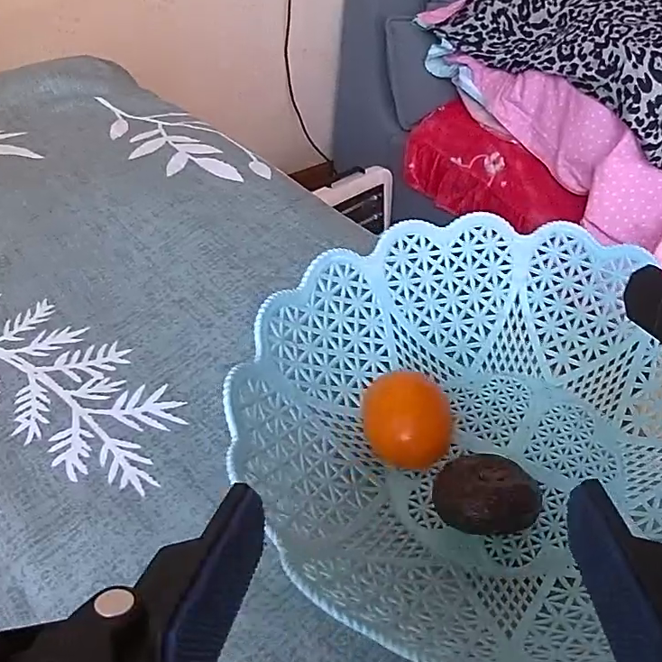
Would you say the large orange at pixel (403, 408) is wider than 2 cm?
yes
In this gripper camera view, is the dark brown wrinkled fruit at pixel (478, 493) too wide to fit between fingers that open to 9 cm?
no
